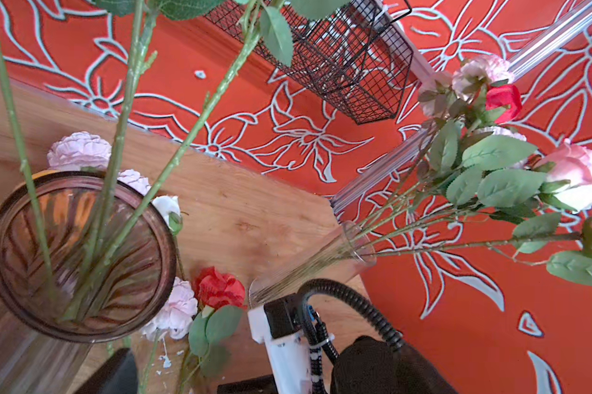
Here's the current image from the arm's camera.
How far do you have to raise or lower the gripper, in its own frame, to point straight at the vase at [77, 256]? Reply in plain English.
Move the gripper 0.049 m down.
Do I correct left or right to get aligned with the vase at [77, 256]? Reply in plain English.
Left, as far as I can tell.
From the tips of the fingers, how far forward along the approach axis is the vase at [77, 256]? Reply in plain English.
0.108 m from the fingertips.
